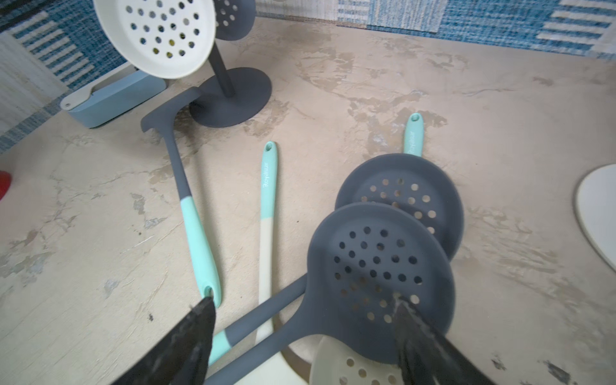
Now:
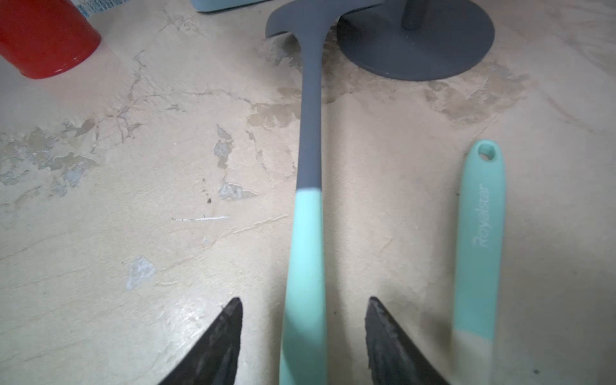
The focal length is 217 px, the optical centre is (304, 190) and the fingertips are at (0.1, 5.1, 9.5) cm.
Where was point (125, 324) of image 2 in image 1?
[111, 313]
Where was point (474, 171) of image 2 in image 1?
[263, 158]
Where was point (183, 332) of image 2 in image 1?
[146, 296]
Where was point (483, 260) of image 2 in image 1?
[267, 191]
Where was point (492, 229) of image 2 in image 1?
[270, 178]
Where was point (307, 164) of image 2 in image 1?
[181, 187]
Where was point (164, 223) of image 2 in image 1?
[115, 257]
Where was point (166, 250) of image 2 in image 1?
[122, 268]
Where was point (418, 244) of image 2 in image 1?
[250, 199]
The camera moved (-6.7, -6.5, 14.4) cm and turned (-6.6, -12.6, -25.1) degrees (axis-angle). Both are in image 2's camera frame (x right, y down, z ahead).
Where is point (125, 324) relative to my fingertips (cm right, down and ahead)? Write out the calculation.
Match in image 1: (111, 313)
Lens distortion: small
Corrected for the turn = (111, 313) rotated by (6.6, 12.6, 25.1) degrees = (166, 201)
Shift in y = 201 - 324 = -123 px
Pixels from centre = 201 - 190 = 11 px
Depth = (focal length · move down - pixels from centre · move ahead) / shift = (217 · (-6.5) - 11 · 14.4) / (-123) = (-1410.5 - 158.4) / (-123) = -1568.9 / (-123) = 12.8 cm
Right of the camera ≈ -10.6 cm
Down from the camera ≈ 7.4 cm
From the fingertips = (right, down, depth) - fingertips = (-10.6, 7.4, 12.8) - (0.1, 5.1, 9.5) = (-10.7, 2.3, 3.3) cm
Between the fingers? no
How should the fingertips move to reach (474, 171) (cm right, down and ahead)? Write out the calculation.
Match in image 1: (263, 158)
Lens distortion: small
Corrected for the turn = (263, 158) rotated by (6.6, 12.6, 25.1) degrees = (332, 129)
Shift in x = 332 - 474 = -142 px
Pixels from centre = 332 - 304 = 28 px
Depth = (focal length · move right - pixels from centre · move ahead) / shift = (217 · (-6.7) - 28 · 14.4) / (-142) = (-1453.9 - 403.2) / (-142) = -1857.1 / (-142) = 13.1 cm
Right of the camera = (x - centre x) · depth / focal length = (474 - 304) · 13.1 / 217 = 10.3 cm
Down from the camera = (y - centre y) · depth / focal length = (171 - 190) · 13.1 / 217 = -1.1 cm
From the fingertips = (right, down, depth) - fingertips = (10.3, -1.1, 13.1) - (0.1, 5.1, 9.5) = (10.2, -6.2, 3.6) cm
Between the fingers? no
